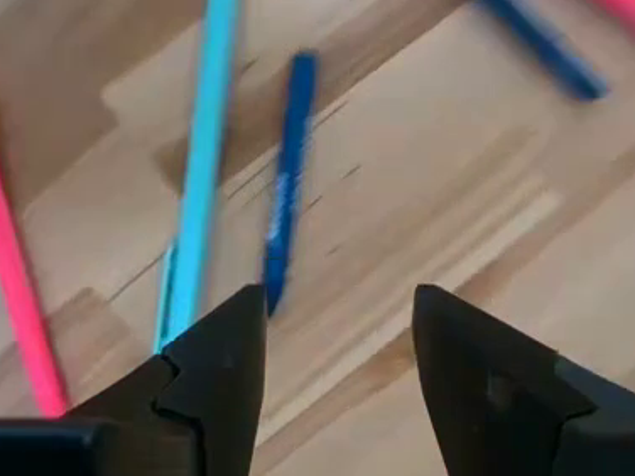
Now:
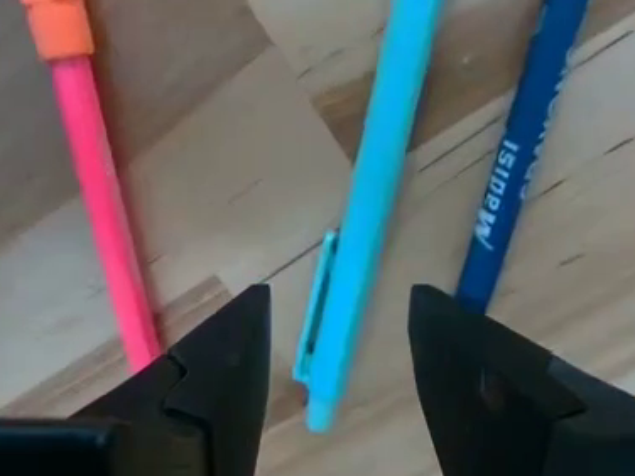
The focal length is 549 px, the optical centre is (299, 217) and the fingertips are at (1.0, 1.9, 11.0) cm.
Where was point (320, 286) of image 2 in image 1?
[167, 286]
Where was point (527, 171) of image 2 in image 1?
[295, 193]
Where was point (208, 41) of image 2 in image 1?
[74, 120]
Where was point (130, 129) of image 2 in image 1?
[20, 186]
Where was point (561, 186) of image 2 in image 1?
[318, 202]
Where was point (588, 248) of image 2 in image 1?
[343, 241]
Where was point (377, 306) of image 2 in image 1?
[208, 299]
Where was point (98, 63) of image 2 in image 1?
out of view
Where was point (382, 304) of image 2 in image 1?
[211, 295]
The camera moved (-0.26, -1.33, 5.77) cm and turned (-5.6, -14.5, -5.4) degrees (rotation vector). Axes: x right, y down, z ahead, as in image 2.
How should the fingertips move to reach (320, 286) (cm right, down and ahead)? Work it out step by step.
Same point in image 1: (167, 286)
Lens distortion: small
With the camera's turn undone = (167, 286) rotated by (5.6, 14.5, 5.4) degrees = (306, 225)
Shift in y = 225 - 286 = -61 px
Pixels from centre = 225 - 217 = 8 px
Depth = (focal length · move down - pixels from centre · move ahead) / shift = (549 · (-1.33) - 8 · 5.77) / (-61) = (-730.17 - 46.16) / (-61) = -776.33 / (-61) = 12.7 cm
Right of the camera = (x - centre x) · depth / focal length = (320 - 299) · 12.7 / 549 = 0.5 cm
Down from the camera = (y - centre y) · depth / focal length = (286 - 217) · 12.7 / 549 = 1.6 cm
Offset = (right, down, depth) - fingertips = (0.5, 1.6, 12.7) - (1.0, 1.9, 11.0) = (-0.5, -0.3, 1.7) cm
If I closed now, would that point be between the fingertips? no
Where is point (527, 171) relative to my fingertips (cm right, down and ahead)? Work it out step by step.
Same point in image 1: (295, 193)
Lens distortion: small
With the camera's turn undone = (295, 193) rotated by (5.6, 14.5, 5.4) degrees = (442, 143)
Shift in x = 442 - 527 = -85 px
Pixels from centre = 442 - 299 = 143 px
Depth = (focal length · move right - pixels from centre · move ahead) / shift = (549 · (-0.26) - 143 · 5.77) / (-85) = (-142.74 - 825.11) / (-85) = -967.85 / (-85) = 11.4 cm
Right of the camera = (x - centre x) · depth / focal length = (527 - 299) · 11.4 / 549 = 4.7 cm
Down from the camera = (y - centre y) · depth / focal length = (171 - 217) · 11.4 / 549 = -1.0 cm
Offset = (right, down, depth) - fingertips = (4.7, -1.0, 11.4) - (1.0, 1.9, 11.0) = (3.7, -2.9, 0.4) cm
If I closed now, would that point be between the fingertips? no
